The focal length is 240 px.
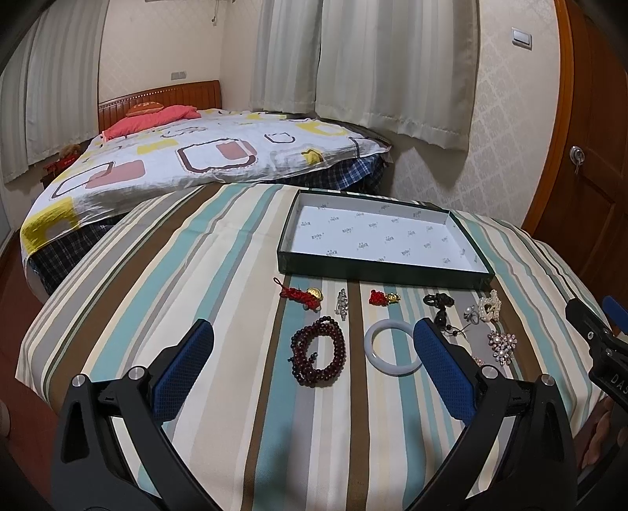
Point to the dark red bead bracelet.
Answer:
(319, 352)

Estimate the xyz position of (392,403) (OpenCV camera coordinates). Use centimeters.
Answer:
(7.3, 13.9, 18.5)

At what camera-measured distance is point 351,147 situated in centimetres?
93.6

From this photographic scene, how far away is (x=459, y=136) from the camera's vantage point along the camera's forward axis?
2.475 feet

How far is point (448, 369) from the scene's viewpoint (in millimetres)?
73

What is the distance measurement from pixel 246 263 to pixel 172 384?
27.1cm

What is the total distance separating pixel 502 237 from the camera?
462mm

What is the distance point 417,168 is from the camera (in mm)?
1018

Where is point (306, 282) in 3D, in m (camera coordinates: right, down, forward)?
(-0.010, 0.037, 0.312)

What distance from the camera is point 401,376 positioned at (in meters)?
0.210

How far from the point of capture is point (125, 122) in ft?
4.398

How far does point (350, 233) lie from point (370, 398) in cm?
28.0

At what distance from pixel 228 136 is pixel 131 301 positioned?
0.803m

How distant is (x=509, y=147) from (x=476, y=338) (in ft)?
2.834

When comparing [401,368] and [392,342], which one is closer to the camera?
[401,368]

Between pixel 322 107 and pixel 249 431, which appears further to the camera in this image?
pixel 322 107

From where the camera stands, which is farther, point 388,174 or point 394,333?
point 388,174

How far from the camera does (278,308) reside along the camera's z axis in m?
0.272

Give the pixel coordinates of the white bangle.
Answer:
(387, 350)
